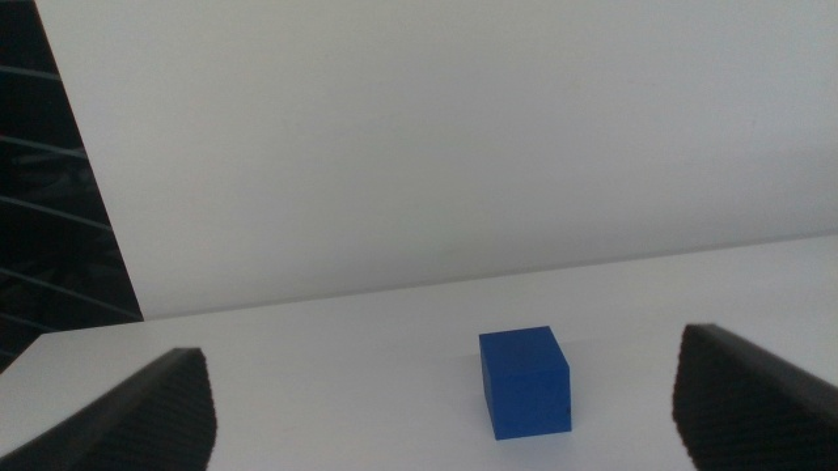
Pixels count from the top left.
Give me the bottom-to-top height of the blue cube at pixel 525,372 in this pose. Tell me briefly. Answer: I'd say 2.2 in.
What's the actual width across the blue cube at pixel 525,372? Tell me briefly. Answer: Best guess: 2.1 in.
